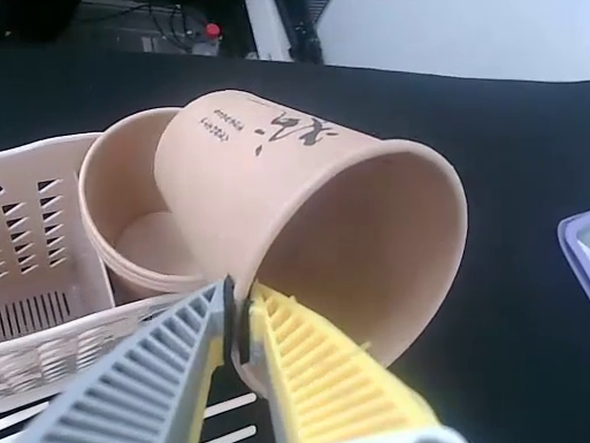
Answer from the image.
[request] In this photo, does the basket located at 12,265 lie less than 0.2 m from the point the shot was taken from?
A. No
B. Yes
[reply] A. No
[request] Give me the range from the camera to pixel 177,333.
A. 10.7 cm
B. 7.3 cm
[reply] A. 10.7 cm
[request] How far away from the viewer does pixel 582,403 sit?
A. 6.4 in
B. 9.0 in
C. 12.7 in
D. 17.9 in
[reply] D. 17.9 in
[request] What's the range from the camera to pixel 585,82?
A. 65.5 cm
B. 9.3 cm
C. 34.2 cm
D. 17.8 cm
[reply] A. 65.5 cm
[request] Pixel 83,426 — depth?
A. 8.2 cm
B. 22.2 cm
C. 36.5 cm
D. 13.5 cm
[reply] A. 8.2 cm
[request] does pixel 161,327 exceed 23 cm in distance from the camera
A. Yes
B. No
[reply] B. No
